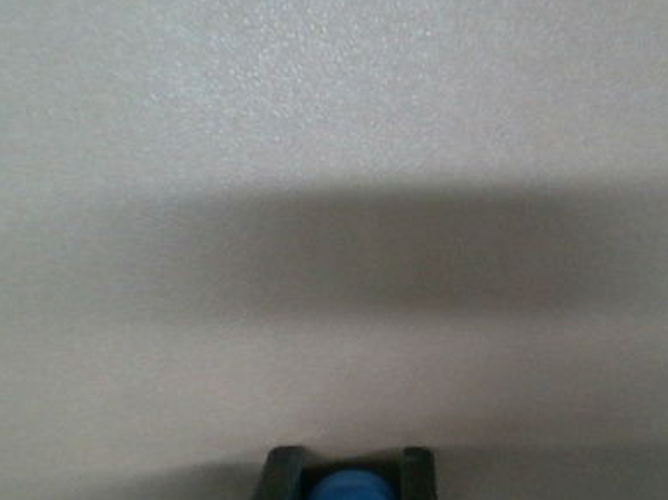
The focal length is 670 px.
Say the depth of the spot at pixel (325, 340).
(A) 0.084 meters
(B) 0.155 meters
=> B
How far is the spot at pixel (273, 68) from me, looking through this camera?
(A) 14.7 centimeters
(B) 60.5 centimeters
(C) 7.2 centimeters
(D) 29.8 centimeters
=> A
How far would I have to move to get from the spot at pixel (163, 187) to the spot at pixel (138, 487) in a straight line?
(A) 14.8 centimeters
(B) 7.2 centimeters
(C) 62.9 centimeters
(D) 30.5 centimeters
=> B
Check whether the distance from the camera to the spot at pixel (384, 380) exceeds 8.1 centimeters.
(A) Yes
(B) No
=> A
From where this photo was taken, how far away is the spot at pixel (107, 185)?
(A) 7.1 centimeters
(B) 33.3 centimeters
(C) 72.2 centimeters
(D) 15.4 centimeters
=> D
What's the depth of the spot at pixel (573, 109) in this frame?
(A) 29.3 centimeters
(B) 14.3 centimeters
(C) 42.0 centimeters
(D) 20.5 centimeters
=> B
